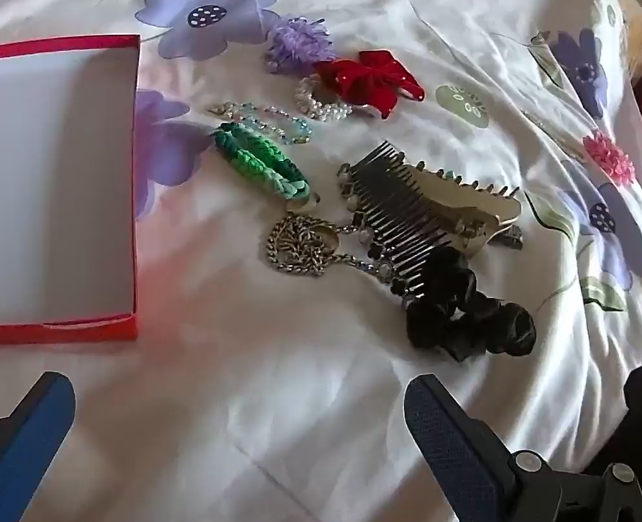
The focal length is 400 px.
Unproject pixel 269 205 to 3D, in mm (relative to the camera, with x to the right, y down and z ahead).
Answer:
(-33, -36, 253)

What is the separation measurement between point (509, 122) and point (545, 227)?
14.8cm

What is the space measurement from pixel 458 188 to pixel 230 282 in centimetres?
16.7

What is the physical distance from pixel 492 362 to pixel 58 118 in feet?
1.119

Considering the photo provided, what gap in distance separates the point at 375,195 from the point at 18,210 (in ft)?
0.761

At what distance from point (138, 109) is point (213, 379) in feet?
0.760

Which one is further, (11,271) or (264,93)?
(264,93)

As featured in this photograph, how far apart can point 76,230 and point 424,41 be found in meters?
0.467

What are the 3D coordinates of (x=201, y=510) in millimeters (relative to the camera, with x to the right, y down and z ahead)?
(-43, 99, 130)

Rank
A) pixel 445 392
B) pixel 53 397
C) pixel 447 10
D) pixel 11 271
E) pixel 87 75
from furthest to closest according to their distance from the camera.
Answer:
1. pixel 447 10
2. pixel 87 75
3. pixel 11 271
4. pixel 445 392
5. pixel 53 397

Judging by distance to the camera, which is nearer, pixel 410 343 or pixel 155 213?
pixel 410 343

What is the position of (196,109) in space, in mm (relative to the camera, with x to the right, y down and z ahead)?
(-99, -127, 300)

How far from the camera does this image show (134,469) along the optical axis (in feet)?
0.417

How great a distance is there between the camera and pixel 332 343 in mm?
187

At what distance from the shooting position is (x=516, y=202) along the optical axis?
0.284 m

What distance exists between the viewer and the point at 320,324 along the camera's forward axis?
0.196 m

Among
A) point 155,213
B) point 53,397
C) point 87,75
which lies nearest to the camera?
point 53,397

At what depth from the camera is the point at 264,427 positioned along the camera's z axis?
0.153m

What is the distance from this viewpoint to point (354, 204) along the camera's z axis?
25.7cm

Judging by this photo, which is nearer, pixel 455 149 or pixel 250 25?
pixel 455 149

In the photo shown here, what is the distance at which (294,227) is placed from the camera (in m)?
0.246

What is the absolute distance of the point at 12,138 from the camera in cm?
21.8

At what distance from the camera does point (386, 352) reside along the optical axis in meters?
0.192
